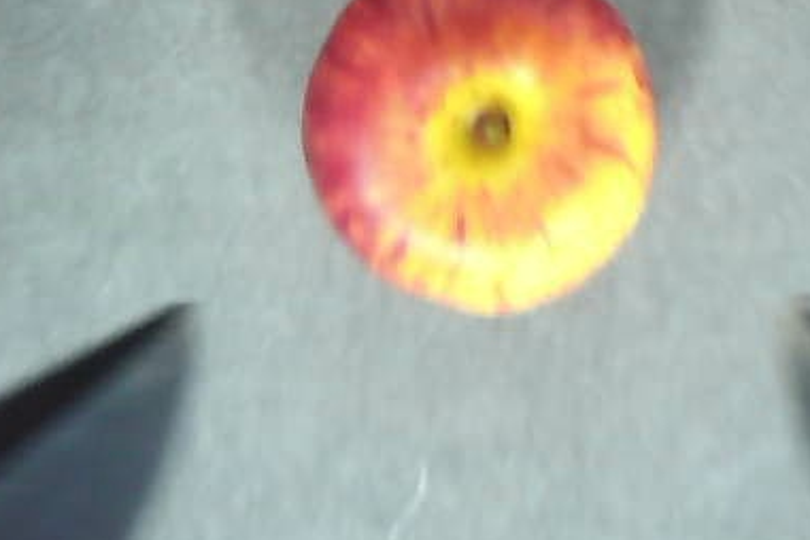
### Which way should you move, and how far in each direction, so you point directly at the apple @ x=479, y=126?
left 4 mm, up 9 mm

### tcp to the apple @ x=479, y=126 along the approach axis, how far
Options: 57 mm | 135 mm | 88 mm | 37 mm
57 mm

